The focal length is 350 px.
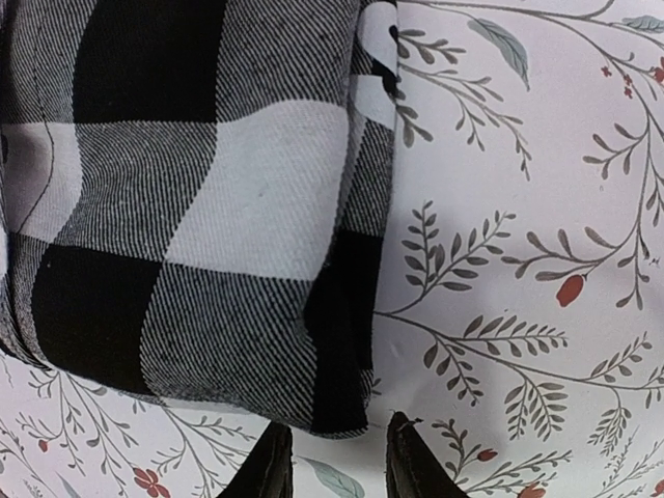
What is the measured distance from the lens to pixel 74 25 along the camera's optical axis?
2.35 inches

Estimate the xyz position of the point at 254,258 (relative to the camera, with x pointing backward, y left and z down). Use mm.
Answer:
(-68, 15, 2)

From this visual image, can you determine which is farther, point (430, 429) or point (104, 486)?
point (104, 486)

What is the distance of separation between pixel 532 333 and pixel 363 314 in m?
0.05

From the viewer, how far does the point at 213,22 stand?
7.0 cm

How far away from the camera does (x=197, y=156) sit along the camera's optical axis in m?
0.08

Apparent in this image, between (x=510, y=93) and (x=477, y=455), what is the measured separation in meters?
0.12

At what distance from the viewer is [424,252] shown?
96mm

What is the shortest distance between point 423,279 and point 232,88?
70mm

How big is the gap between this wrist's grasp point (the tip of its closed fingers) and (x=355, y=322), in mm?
32

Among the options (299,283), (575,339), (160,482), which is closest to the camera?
(299,283)

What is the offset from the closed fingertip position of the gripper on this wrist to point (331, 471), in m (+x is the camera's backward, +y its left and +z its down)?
(-0.010, 0.002, 0.024)

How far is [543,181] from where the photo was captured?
0.09m

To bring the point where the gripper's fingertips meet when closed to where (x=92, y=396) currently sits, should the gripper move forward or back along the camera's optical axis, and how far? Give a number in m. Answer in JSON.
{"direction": "forward", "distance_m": 0.021}

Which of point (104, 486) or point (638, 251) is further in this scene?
point (104, 486)

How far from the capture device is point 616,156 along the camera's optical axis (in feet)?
0.28

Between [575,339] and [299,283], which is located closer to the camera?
[299,283]

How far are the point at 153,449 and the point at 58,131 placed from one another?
0.12m

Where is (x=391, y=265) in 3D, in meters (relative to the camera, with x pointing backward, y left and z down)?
(-0.097, -0.016, 0.005)

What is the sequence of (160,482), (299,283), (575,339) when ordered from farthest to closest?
(160,482)
(575,339)
(299,283)

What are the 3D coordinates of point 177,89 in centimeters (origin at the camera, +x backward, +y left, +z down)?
(-7.3, 3.7, -3.7)

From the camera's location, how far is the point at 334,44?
6.9 centimetres

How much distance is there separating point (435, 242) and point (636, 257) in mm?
72

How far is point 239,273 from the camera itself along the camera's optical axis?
0.07 m

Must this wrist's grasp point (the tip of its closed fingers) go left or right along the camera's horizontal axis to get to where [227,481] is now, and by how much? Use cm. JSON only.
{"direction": "left", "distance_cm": 4.1}

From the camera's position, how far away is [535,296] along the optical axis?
3.64 inches

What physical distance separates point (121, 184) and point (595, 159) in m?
0.14
